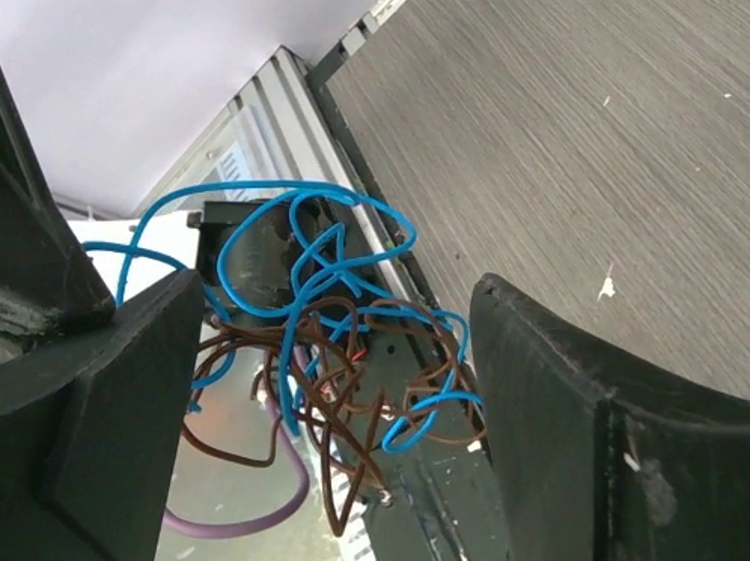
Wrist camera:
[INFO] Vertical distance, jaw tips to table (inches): 10
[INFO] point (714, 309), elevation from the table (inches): 0
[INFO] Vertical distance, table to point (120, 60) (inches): 5
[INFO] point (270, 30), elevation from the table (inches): 1
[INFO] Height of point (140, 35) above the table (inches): 5
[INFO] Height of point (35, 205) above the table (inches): 13
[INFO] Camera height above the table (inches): 15
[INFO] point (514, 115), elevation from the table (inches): 0
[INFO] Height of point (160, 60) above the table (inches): 4
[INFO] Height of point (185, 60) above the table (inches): 3
